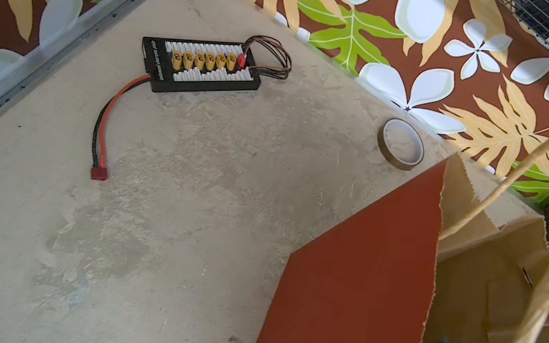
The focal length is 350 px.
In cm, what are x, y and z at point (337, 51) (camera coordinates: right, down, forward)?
(11.8, -20.6, 62.1)

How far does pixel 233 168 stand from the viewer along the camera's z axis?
45.7 cm

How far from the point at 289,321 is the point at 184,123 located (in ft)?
0.86

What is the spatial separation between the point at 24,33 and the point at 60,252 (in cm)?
25.1

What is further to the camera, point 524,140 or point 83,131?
point 524,140

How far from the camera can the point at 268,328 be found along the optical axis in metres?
0.36

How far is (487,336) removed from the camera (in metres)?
0.21

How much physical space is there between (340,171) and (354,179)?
2.5 cm

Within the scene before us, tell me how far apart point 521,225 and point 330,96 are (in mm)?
387

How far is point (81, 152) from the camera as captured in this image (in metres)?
0.41

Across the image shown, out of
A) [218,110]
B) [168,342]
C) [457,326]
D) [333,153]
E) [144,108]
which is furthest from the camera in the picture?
[333,153]

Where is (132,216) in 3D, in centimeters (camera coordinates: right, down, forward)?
(-14.1, 4.3, 40.0)

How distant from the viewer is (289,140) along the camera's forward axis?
1.646ft

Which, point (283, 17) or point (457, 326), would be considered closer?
point (457, 326)

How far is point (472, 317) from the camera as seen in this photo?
220 millimetres

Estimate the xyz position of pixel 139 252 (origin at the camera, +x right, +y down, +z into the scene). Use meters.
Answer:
(-0.130, 0.076, 0.388)

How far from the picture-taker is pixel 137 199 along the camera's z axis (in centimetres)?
40.8

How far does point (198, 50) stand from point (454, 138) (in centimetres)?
48.8

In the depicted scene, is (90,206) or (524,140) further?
(524,140)

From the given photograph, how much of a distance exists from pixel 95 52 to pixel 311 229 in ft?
1.07

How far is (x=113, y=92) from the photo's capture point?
45.1cm

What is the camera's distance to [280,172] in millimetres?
475

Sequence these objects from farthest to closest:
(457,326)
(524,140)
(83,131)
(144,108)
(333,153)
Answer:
(524,140), (333,153), (144,108), (83,131), (457,326)
